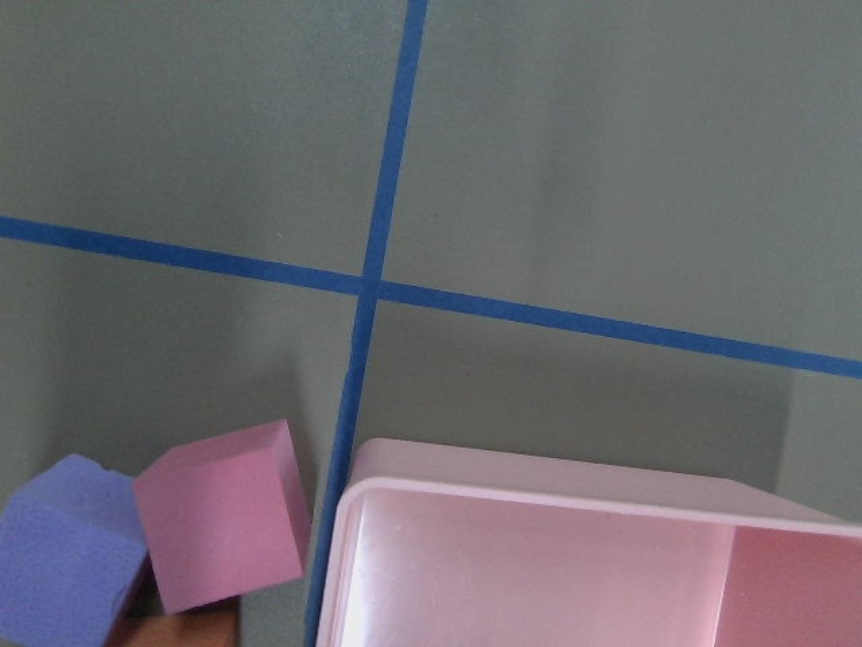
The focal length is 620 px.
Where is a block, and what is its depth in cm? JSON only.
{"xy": [222, 508], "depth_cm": 26.4}
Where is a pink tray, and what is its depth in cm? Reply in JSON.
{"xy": [465, 546], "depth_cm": 34.0}
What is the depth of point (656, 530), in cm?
35.4
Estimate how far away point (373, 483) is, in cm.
22.8
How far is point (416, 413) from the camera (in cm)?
33.5
